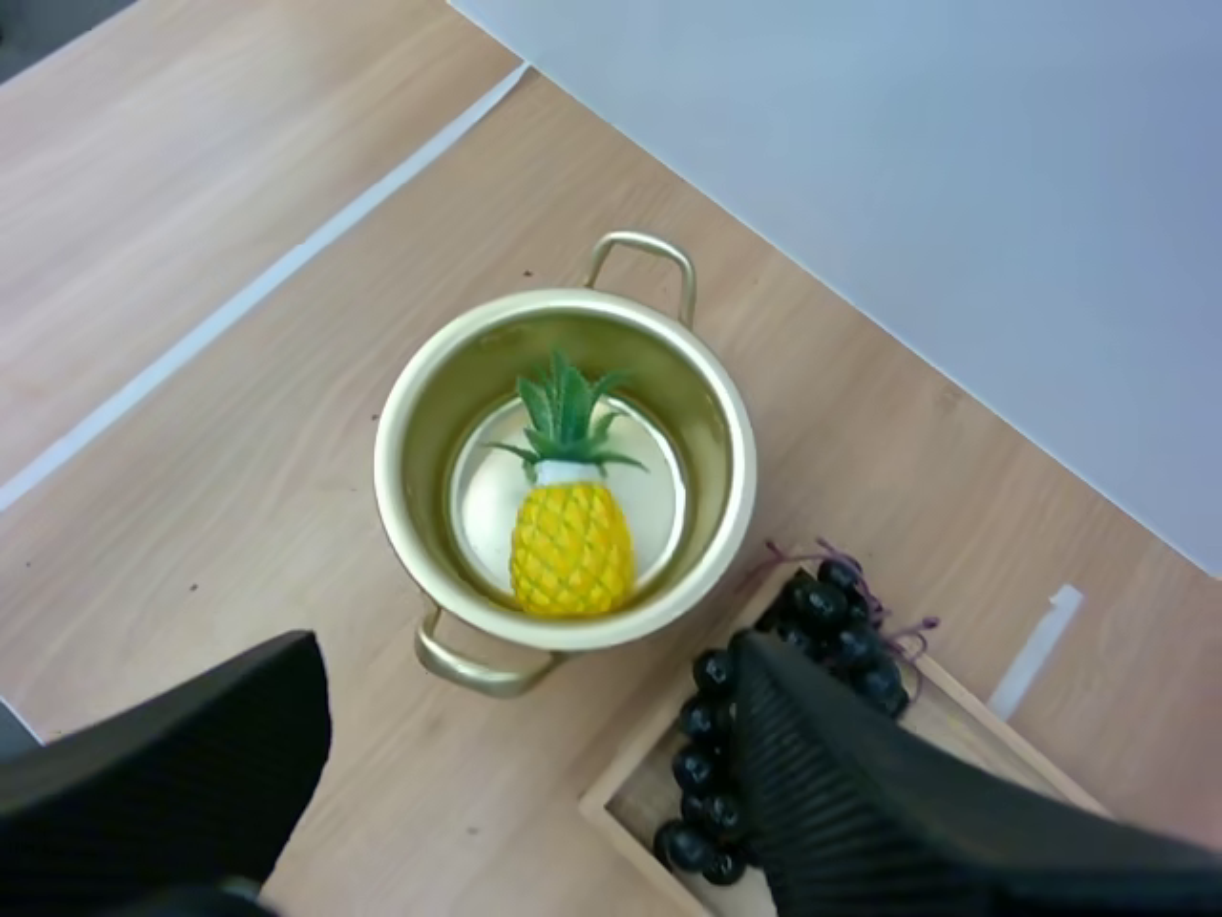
### Test: the pot located at 451,491 width greater than 8.3 centimetres? Write 1 for yes and 0 for no.
1

### the depth at the pineapple located at 569,558?
Approx. 32.2 centimetres.

